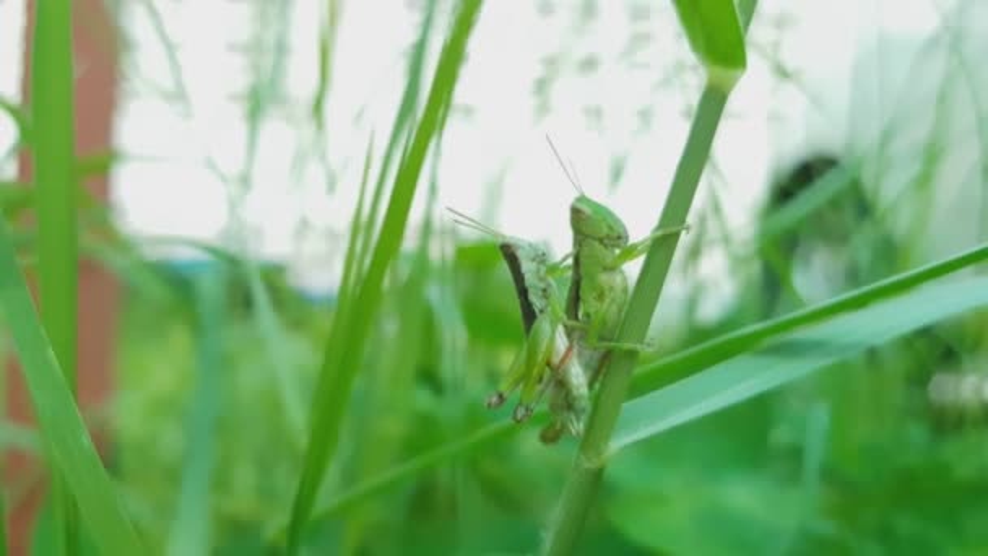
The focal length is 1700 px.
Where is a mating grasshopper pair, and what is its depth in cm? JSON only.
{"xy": [574, 322], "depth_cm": 19.3}
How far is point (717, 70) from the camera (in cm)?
15.5
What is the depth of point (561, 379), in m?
0.188
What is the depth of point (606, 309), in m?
0.189
